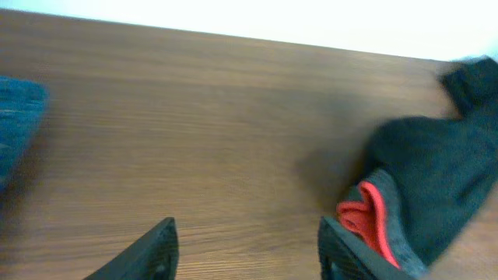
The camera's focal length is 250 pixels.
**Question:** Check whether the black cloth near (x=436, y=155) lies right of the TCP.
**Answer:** Yes.

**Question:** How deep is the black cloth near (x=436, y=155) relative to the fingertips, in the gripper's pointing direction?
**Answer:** 275 mm.

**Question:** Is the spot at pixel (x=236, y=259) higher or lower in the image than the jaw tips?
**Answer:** Lower.

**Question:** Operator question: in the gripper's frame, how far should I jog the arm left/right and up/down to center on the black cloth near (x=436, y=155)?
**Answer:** Right: 295 mm, down: 122 mm.

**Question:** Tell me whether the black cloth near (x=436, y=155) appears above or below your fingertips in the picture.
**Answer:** Above.

